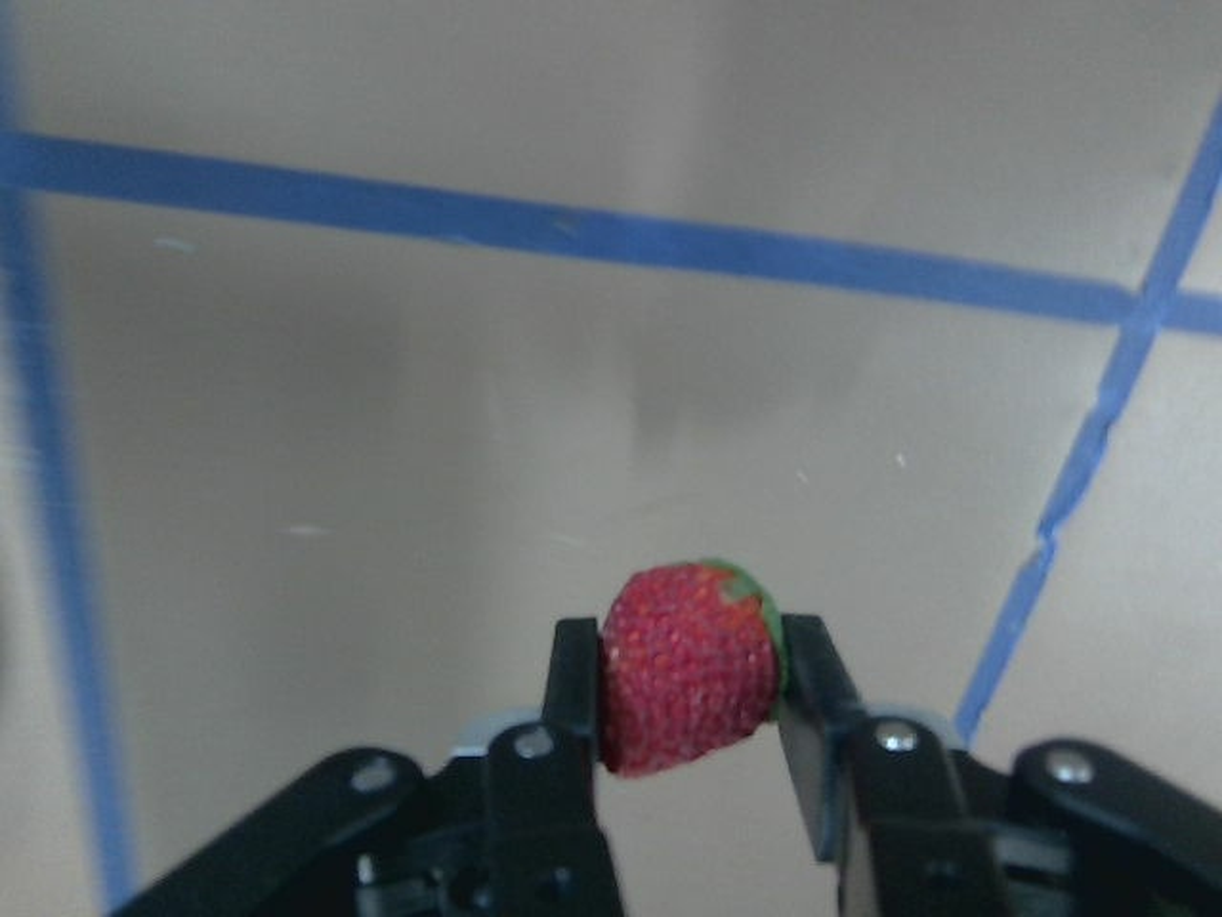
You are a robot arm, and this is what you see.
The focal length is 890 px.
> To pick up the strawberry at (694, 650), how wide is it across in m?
0.029
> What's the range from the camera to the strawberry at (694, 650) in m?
0.134
